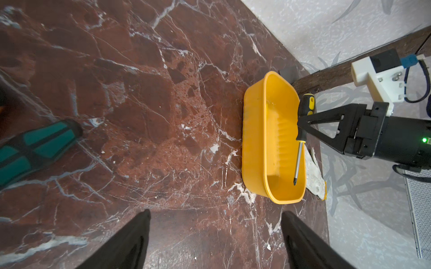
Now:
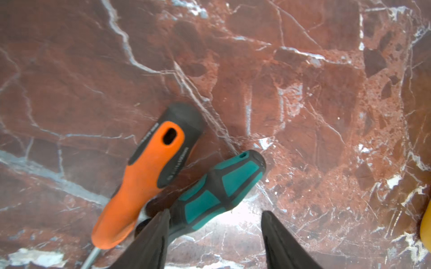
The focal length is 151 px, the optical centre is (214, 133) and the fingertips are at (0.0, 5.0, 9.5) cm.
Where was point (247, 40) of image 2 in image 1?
[65, 49]
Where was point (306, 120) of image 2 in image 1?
[132, 106]
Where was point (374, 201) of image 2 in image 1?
[204, 162]
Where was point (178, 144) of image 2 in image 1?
out of view
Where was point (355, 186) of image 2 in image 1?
[187, 153]
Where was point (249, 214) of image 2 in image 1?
[87, 183]
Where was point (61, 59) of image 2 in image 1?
out of view
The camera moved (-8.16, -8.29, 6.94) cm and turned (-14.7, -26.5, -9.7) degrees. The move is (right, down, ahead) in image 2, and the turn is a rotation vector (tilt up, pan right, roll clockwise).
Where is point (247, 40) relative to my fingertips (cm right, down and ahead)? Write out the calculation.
Same point in image 1: (65, 49)
Lens distortion: small
Without the rotation = (65, 49) rotated by (14.7, 26.5, 9.7) degrees = (166, 5)
Disparity in x = 166 - 247 = -81 px
Pixels from centre = 166 - 214 = -48 px
Depth = (focal length × move right - pixels from centre × move ahead) / disparity = (151 × (-8.16) - (-48) × 6.94) / (-81) = (-1232.16 - (-333.12)) / (-81) = -899.04 / (-81) = 11.1 cm
Right of the camera ≈ 2.4 cm
Down from the camera ≈ -6.4 cm
From the fingertips = (right, down, depth) - fingertips = (2.4, -6.4, 11.1) - (0.0, 5.0, 9.5) = (2.4, -11.4, 1.6) cm
Between the fingers? no
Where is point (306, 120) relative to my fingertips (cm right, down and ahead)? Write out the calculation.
Same point in image 1: (132, 106)
Lens distortion: small
Without the rotation = (132, 106) rotated by (14.7, 26.5, 9.7) degrees = (214, 61)
Disparity in x = 214 - 306 = -92 px
Pixels from centre = 214 - 214 = 0 px
Depth = (focal length × move right - pixels from centre × move ahead) / disparity = (151 × (-8.16) - 0 × 6.94) / (-92) = (-1232.16 - 0) / (-92) = -1232.16 / (-92) = 13.4 cm
Right of the camera = (x - centre x) × depth / focal length = (306 - 214) × 13.4 / 151 = 8.2 cm
Down from the camera = (y - centre y) × depth / focal length = (120 - 133) × 13.4 / 151 = -1.2 cm
From the fingertips = (right, down, depth) - fingertips = (8.2, -1.2, 13.4) - (0.0, 5.0, 9.5) = (8.2, -6.2, 3.9) cm
Between the fingers? no
